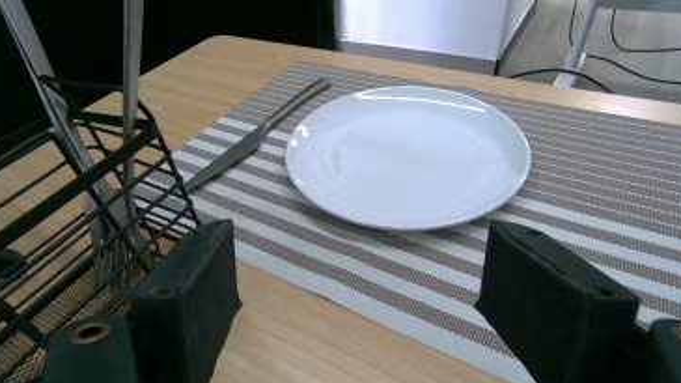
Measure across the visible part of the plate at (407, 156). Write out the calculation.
Real size ~ 19.6 cm
Edges: (286, 158), (530, 158)
Apparent size = 530 - 286 = 244 px
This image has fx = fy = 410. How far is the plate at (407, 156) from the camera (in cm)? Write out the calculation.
Depth = focal length * real size / apparent size = 410 * 19.6 / 244 = 32.9 cm
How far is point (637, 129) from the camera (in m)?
0.355
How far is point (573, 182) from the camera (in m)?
0.317
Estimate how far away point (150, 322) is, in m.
0.068
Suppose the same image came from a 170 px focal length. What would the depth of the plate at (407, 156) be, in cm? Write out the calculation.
Depth = focal length * real size / apparent size = 170 * 19.6 / 244 = 13.7 cm
